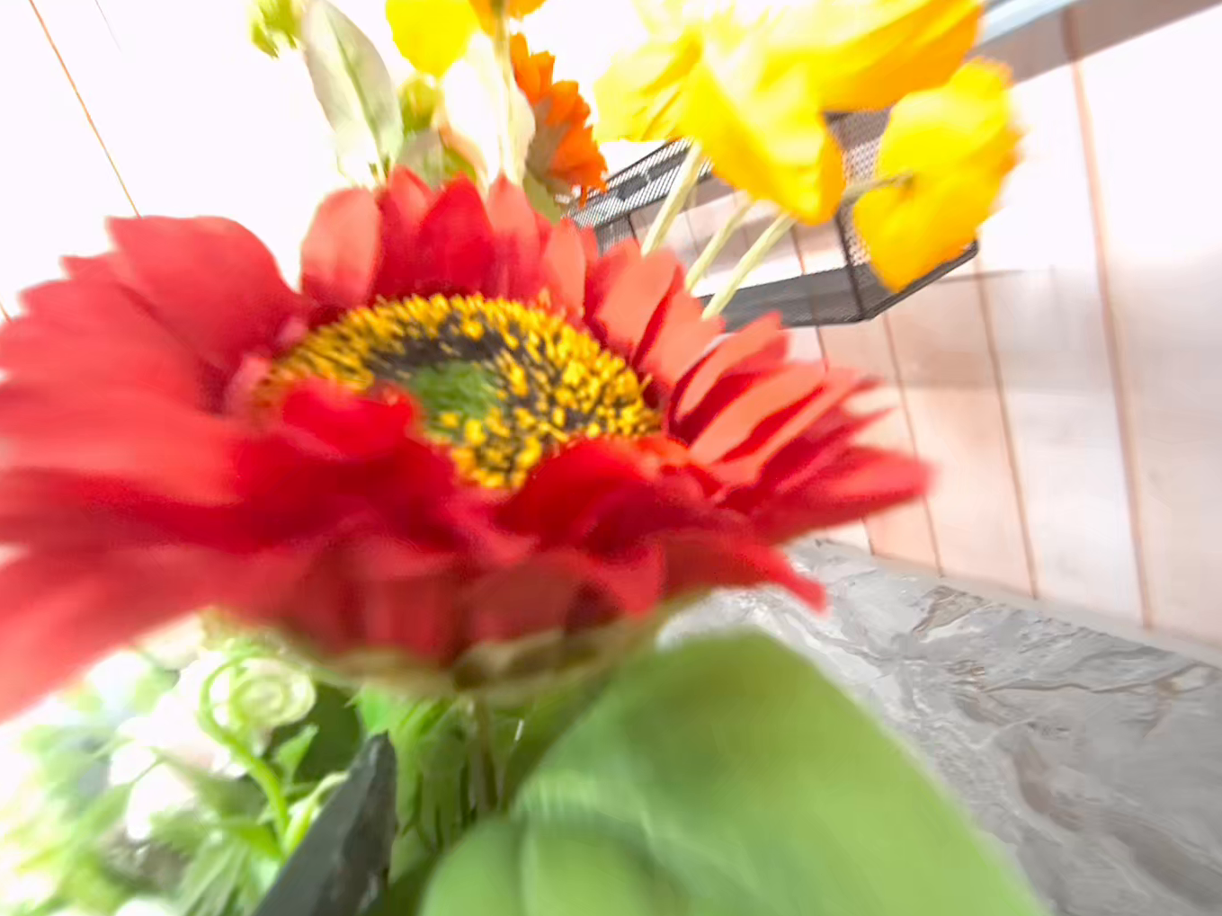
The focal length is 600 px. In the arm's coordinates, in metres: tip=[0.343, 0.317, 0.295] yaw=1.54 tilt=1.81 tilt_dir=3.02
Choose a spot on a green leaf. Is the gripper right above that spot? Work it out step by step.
Green leaf: at (712, 823)
Where the gripper would land: below the picture
Error right in the picture ≈ 0.025 m
Error up in the picture ≈ -0.029 m (as if seen from straight overhead; perspective puts the point's pixel above the landing spot)
Picture right, in the arm's axes = (cos(yaw), sin(yaw)) = (cos(1.54), sin(1.54)) = (0.031, 1.000)
Picture up, in the arm's axes = (-sin(yaw), cos(yaw)) = (-1.000, 0.031)
Move = error right * picture right + error up * picture up = 0.025 * (0.031, 1.000) + (-0.029) * (-1.000, 0.031) = (0.030, 0.024) m
New position = tip + move = (0.343, 0.317) + (0.030, 0.024) = (0.373, 0.341) m
Length of the move = sqrt(0.030^2 + 0.024^2) = 0.038 m
Lined up (within 0.02 m)? 0.038 >= 0.02, so no
